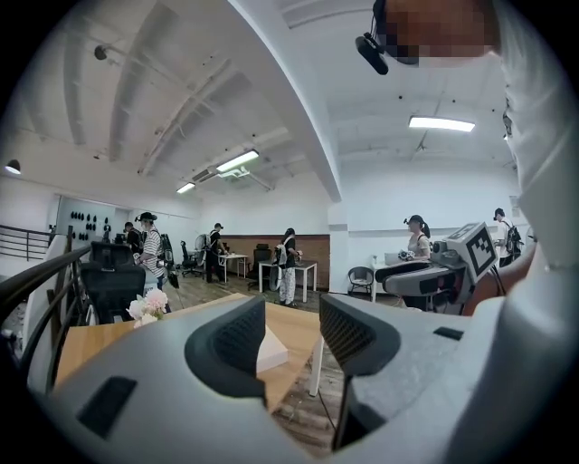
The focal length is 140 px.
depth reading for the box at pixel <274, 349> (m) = 0.40
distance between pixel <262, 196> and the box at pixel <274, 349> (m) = 4.04
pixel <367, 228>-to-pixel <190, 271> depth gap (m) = 1.16
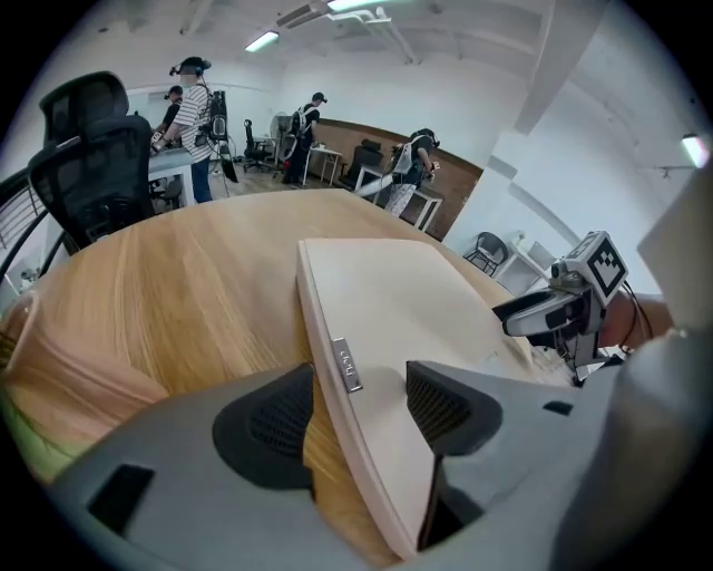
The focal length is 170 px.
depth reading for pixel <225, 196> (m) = 1.94
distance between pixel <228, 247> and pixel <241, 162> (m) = 5.51
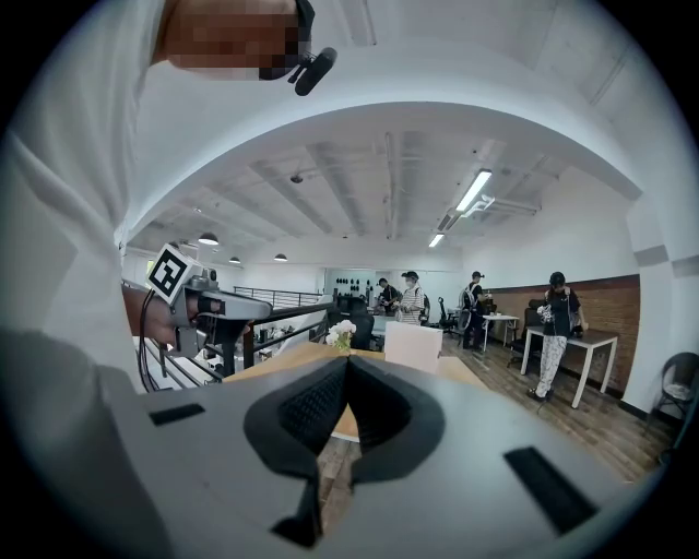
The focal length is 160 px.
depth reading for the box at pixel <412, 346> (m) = 0.58
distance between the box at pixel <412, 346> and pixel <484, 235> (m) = 5.24
